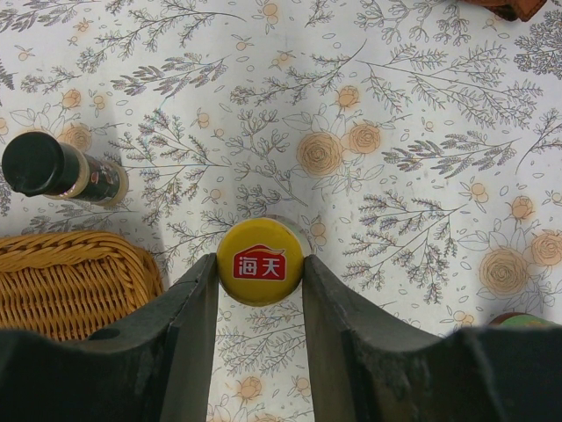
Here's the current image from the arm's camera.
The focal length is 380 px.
Going 5 cm along the direction the fingers point: short of the wicker tray near <55, 283> still? Answer in JSON.
Answer: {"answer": true}
In this image, how far are the gripper's fingertips from the black cap near <40, 166>? I need it in cm. Answer in JSON.
Answer: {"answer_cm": 17.2}
Test item: indicate whether the cloth near <392, 120> is located left or right of the gripper. Answer in JSON.
Answer: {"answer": "right"}
